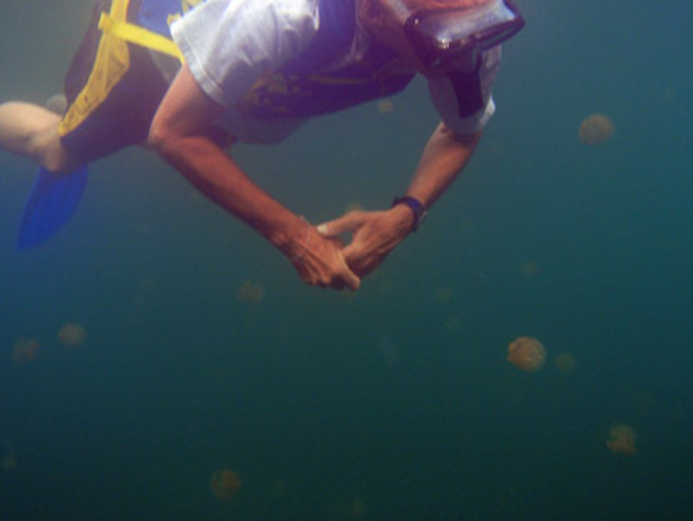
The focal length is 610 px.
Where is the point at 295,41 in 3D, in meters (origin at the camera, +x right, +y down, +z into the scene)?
(-0.25, -1.08, 2.99)

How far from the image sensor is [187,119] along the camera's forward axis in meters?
2.93

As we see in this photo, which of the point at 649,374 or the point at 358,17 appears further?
the point at 649,374

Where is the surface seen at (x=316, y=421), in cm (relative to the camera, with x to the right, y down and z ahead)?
(-71, 374, 1453)

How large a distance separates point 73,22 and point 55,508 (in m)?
13.8

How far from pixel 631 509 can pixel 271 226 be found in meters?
9.97

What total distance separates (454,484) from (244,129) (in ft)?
30.7

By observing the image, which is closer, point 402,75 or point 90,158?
point 402,75

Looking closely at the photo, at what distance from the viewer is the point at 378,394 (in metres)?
16.5

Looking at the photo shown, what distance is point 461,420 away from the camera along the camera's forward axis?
45.6 feet

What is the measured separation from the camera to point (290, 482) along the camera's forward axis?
12068 mm

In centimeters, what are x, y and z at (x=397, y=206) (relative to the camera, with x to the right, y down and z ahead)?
(29, -31, 352)

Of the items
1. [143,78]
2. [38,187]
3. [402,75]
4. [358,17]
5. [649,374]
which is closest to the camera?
[358,17]

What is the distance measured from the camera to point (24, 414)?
1723 cm

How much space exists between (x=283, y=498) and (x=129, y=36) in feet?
31.5

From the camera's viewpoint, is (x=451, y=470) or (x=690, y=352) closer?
(x=451, y=470)

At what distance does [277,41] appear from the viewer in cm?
290

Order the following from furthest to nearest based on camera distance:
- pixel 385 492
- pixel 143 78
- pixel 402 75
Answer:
pixel 385 492, pixel 143 78, pixel 402 75

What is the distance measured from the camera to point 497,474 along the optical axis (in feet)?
38.8

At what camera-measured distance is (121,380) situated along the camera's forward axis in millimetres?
18946

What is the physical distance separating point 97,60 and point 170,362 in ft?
52.7

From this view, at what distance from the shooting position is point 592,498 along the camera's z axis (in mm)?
10853

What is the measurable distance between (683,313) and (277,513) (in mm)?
26591
